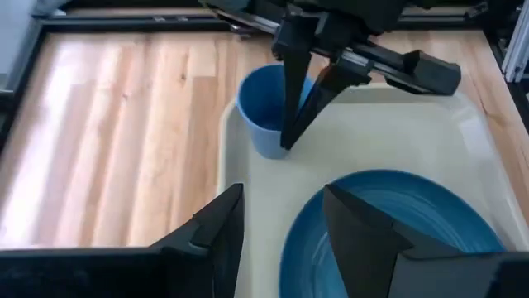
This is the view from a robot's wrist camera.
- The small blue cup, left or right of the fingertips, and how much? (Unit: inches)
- 0.5 inches to the left
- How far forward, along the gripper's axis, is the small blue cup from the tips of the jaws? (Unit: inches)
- Roughly 8.7 inches
